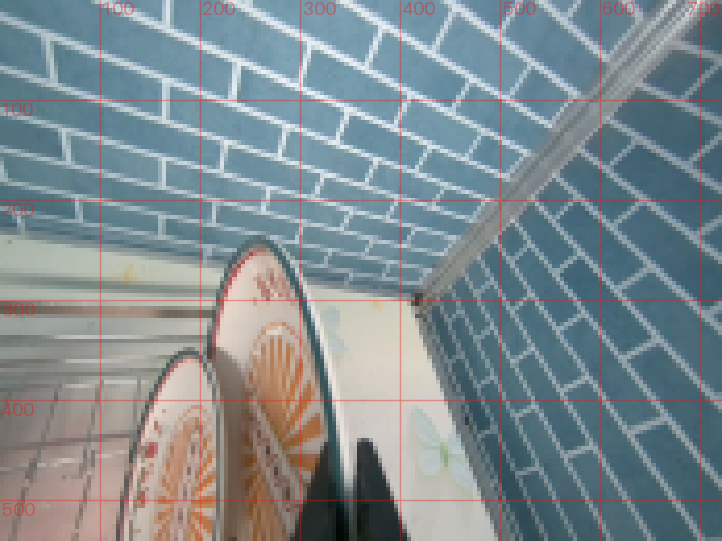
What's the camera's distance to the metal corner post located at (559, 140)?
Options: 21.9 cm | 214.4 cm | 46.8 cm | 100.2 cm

46.8 cm

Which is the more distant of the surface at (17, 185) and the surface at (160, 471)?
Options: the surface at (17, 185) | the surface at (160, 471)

the surface at (17, 185)

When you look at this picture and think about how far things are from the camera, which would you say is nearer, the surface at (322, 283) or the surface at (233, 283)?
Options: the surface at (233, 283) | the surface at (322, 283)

the surface at (233, 283)

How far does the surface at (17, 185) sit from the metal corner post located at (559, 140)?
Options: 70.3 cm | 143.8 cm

70.3 cm

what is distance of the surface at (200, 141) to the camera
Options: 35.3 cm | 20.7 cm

35.3 cm

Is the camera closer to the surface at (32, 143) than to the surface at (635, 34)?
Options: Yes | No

Yes

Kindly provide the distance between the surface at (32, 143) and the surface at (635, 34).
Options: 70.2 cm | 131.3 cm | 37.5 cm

70.2 cm

